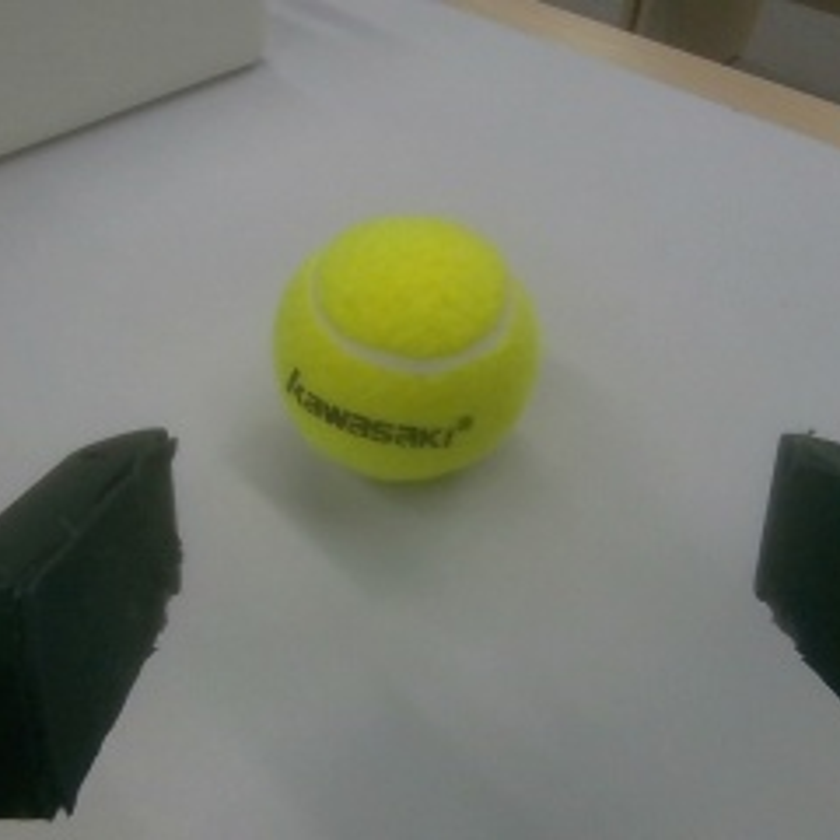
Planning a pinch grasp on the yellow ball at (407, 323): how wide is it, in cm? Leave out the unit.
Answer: 6.2
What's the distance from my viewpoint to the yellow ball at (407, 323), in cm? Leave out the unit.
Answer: 16.4
